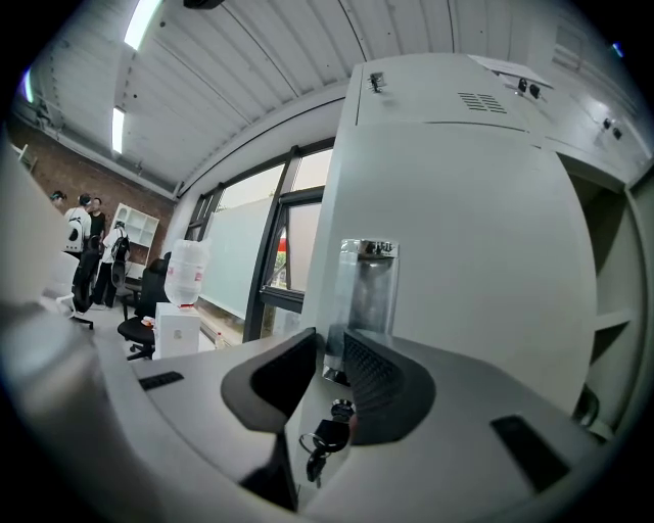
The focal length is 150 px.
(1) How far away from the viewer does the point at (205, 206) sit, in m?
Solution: I'd say 2.504 metres.
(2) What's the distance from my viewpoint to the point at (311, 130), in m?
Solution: It's roughly 1.291 metres from the lens.
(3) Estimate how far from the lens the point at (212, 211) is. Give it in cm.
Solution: Approximately 221.7 centimetres.
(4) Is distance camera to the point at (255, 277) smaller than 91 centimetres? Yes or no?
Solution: no
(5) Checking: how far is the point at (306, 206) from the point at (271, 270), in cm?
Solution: Straight line: 62.6 centimetres.
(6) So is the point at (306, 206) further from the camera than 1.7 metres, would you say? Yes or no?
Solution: no
